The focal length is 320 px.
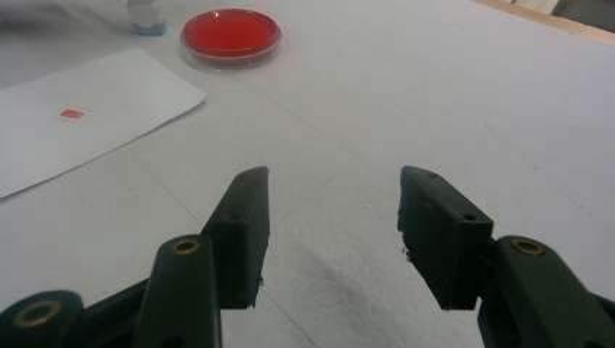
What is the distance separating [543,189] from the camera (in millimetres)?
176

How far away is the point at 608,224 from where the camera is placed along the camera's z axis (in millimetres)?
163

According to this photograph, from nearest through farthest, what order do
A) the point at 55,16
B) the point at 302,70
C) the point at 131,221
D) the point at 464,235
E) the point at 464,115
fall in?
the point at 464,235, the point at 131,221, the point at 464,115, the point at 302,70, the point at 55,16

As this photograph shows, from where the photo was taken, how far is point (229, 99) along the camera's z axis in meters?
0.217

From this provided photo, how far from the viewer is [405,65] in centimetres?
25.7

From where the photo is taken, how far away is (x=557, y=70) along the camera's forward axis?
0.867 feet

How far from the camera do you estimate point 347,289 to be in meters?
0.134

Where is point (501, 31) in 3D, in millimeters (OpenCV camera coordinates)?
(191, -141, 309)

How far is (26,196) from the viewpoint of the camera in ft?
0.515

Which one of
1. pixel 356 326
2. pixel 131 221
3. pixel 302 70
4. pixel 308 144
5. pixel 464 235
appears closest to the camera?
pixel 464 235

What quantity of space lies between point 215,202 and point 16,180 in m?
0.105

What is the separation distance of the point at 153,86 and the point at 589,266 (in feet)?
0.898

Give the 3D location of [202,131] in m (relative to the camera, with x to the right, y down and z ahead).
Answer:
(-0.065, -0.026, 0.195)

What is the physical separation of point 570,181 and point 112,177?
0.844 feet

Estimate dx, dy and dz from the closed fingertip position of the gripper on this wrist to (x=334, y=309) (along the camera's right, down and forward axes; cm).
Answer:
(0.2, 4.9, 1.6)

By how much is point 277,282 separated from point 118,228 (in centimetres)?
8.0

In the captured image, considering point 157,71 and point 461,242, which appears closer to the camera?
point 461,242

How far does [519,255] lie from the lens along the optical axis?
62 mm

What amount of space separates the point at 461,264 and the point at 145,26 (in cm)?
30.0

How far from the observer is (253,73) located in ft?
0.788

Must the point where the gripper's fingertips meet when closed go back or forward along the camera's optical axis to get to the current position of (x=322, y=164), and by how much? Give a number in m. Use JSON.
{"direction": "forward", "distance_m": 0.069}

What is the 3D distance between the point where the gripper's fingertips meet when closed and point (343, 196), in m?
0.056

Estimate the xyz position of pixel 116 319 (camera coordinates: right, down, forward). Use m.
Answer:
(-0.037, 0.028, 0.061)

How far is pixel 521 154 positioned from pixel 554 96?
0.085 metres

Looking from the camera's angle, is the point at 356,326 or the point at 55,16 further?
the point at 55,16

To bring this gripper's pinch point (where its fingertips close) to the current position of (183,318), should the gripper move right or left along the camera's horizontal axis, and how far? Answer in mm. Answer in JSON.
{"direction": "left", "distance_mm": 29}

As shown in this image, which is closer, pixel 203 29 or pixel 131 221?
pixel 131 221
